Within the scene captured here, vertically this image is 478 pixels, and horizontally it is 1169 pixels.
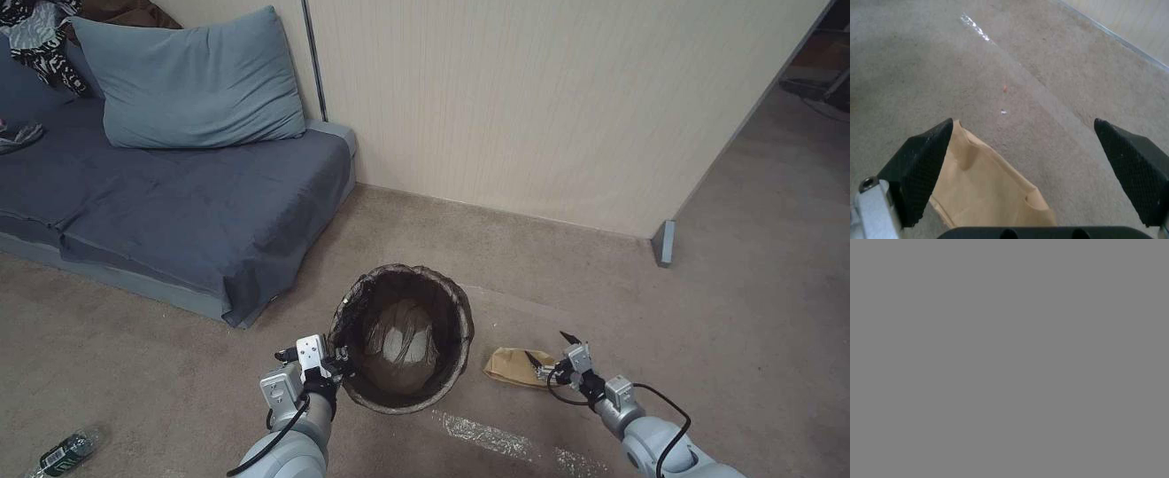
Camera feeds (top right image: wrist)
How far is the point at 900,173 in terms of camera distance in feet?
0.231

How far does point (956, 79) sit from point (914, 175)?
0.319 m

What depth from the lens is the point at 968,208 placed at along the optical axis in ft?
0.729

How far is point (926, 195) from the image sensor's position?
0.086m

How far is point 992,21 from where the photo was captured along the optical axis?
1.677 ft

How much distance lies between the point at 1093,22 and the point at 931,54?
0.574m

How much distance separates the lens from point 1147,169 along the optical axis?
0.249 feet

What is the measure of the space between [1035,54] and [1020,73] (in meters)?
0.086

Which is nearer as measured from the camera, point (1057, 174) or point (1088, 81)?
point (1057, 174)

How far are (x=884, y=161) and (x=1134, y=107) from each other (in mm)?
551

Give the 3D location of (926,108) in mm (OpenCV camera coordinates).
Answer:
(-166, -18, 324)

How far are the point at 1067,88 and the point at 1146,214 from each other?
1.194ft

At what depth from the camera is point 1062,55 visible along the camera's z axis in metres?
0.483

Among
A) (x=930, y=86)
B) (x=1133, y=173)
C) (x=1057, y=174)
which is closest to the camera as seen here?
(x=1133, y=173)

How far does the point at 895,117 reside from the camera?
303 mm

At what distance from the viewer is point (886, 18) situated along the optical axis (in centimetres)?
43.7

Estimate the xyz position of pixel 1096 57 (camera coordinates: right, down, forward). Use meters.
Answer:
(0.276, -0.149, 0.507)

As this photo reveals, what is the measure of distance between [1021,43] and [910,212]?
461 millimetres

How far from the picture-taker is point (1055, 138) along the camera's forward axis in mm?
334

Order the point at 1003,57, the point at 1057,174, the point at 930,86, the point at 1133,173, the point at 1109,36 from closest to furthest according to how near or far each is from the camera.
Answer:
the point at 1133,173 → the point at 1057,174 → the point at 930,86 → the point at 1003,57 → the point at 1109,36

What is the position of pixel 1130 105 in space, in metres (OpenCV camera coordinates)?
(0.314, -0.028, 0.414)

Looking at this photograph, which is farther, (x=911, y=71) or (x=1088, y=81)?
(x=1088, y=81)

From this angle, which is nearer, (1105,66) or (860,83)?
(860,83)
